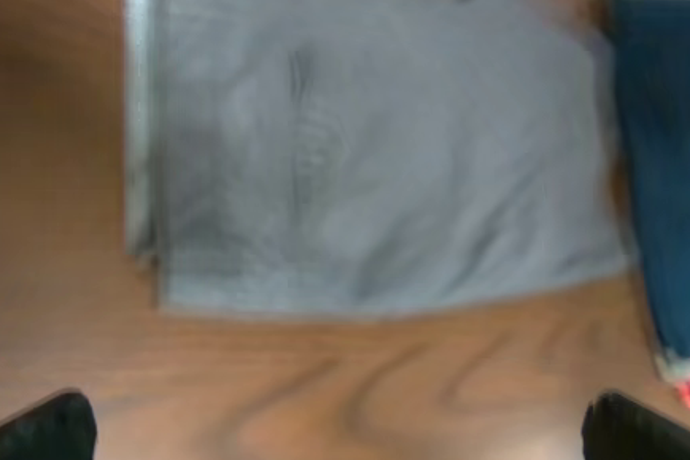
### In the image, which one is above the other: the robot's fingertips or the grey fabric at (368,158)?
the grey fabric at (368,158)

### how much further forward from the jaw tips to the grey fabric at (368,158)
12.9 inches

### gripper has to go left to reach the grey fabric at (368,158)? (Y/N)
N

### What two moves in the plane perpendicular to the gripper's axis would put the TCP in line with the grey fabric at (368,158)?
right: 0.8 inches, down: 2.1 inches

